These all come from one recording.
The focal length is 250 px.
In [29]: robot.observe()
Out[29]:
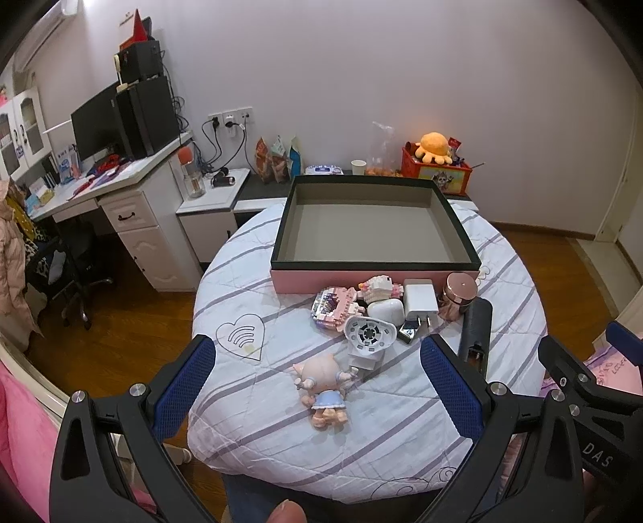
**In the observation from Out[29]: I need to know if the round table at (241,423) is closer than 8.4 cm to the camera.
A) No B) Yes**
A)

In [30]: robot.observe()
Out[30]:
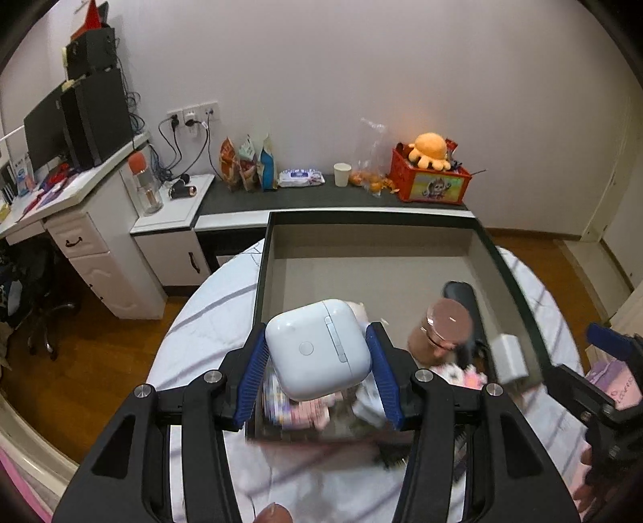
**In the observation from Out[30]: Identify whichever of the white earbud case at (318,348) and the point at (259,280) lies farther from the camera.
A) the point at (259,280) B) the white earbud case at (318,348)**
A)

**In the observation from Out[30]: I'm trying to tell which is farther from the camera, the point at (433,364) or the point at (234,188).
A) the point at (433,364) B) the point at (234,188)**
B)

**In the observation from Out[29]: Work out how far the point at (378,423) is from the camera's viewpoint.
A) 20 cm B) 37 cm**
A)

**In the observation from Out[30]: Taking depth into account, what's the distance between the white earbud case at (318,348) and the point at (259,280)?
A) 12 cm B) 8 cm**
A)

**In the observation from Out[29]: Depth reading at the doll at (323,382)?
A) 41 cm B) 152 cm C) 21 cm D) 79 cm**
C)

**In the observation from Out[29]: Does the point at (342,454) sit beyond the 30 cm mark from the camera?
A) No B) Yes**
A)

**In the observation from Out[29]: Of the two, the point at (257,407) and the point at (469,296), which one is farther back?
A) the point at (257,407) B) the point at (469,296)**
B)

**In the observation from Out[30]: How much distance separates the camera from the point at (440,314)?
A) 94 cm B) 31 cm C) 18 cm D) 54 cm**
C)

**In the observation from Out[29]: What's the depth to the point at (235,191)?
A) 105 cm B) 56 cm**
A)

